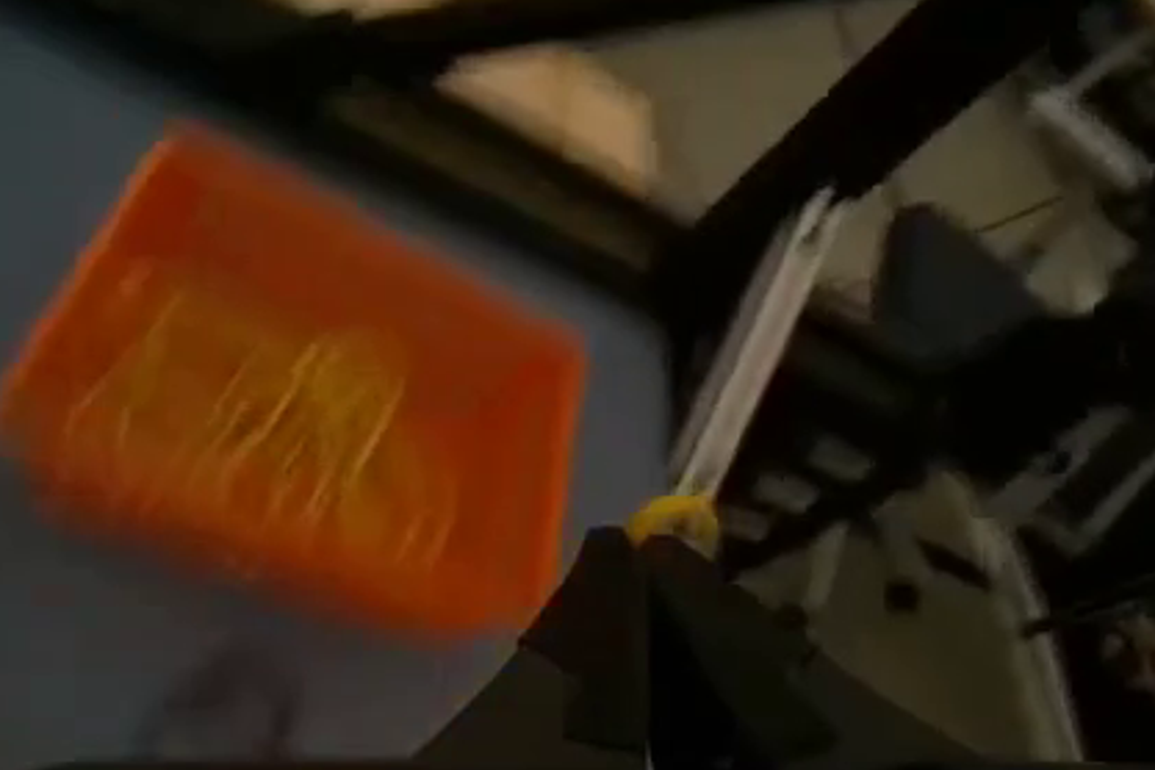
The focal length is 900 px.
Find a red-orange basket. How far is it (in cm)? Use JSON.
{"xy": [281, 403], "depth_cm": 28.7}
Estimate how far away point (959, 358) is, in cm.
58.5
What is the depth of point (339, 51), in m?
0.34
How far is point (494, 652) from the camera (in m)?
0.32
